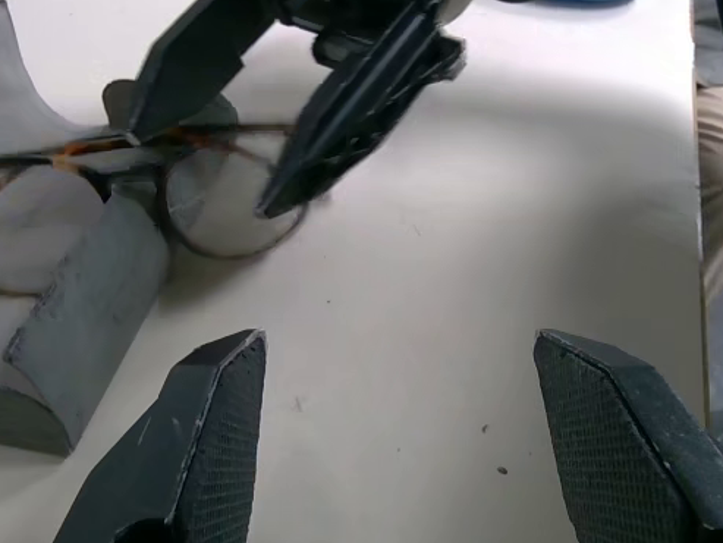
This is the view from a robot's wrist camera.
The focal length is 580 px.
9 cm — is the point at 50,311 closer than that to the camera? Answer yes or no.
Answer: no
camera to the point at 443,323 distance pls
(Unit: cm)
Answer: 19.7 cm
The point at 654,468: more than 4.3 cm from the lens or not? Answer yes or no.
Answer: yes
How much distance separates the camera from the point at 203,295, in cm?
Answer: 19.1 cm
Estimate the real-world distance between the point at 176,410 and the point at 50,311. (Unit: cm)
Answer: 8.7 cm
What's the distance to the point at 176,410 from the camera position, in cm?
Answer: 7.0 cm
